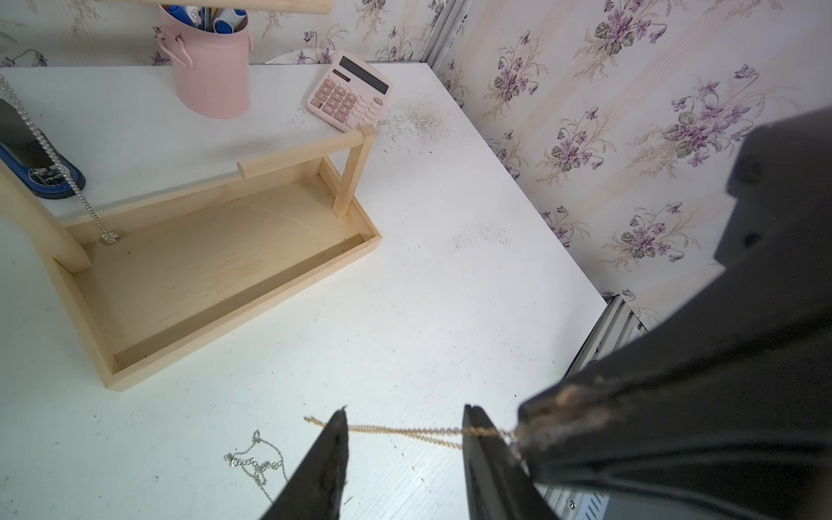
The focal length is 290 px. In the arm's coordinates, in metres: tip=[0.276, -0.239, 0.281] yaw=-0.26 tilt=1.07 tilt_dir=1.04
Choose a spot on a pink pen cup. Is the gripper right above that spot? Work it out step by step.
Pink pen cup: at (209, 56)
Spot straight below the gripper: (298, 438)
Offset right in the image: about -0.183 m
Offset up in the image: about 0.369 m
Image right, in the arm's axes = (cos(yaw), sin(yaw)) = (cos(-0.26), sin(-0.26)) = (0.966, -0.257)
Image up, in the arm's axes = (-sin(yaw), cos(yaw)) = (0.257, 0.966)
Move = offset right * image right + offset up * image up = -0.183 * (0.966, -0.257) + 0.369 * (0.257, 0.966) = (-0.082, 0.403) m
New position = tip + move = (0.276, -0.239) + (-0.082, 0.403) = (0.194, 0.164) m
Length of the move = sqrt((-0.082)^2 + 0.403^2) = 0.411 m
Lined up (within 0.02 m)? 0.411 >= 0.02, so no
